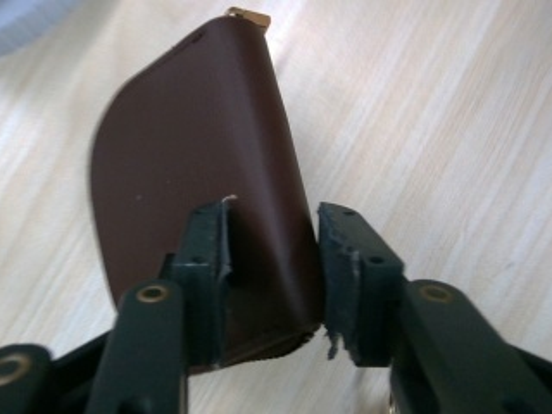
- the depth at the brown leather pouch at x=206, y=164? Give it in millimetres. Roughly is fine. Use a full sentence.
- From the lens, the brown leather pouch at x=206, y=164 is about 109 millimetres away.
- Estimate the distance between the camera and point x=180, y=149. Give it in millimetres. Roughly is fine. Tell me briefly.
- The distance between the lens and point x=180, y=149 is 119 millimetres.
- How far off is point x=16, y=232 from whoever took this picture? Give it in millimetres. Roughly is fine. Tell me briefly.
- The depth of point x=16, y=232 is 161 millimetres.
- camera to point x=107, y=95 distance pls
Give it in millimetres. Roughly is fine. Tell me briefly.
- The distance between the lens and point x=107, y=95 is 173 millimetres.
- How far off is point x=366, y=123 from whoever took this picture? Give it in millimetres. Roughly is fine. Use a full sentence.
- The distance between the camera and point x=366, y=123 comes out to 171 millimetres.
- Is point x=2, y=19 at less than 92 millimetres from the camera?
- nope
- From this vantage point, how far off is point x=318, y=19? Give it in millimetres. Roughly is fine. Tell me briefly.
- The camera is separated from point x=318, y=19 by 180 millimetres.
- camera to point x=454, y=276 distance pls
Give it in millimetres. Roughly is fine. Tell me briefly.
- The z-distance from the camera to point x=454, y=276 is 160 millimetres.
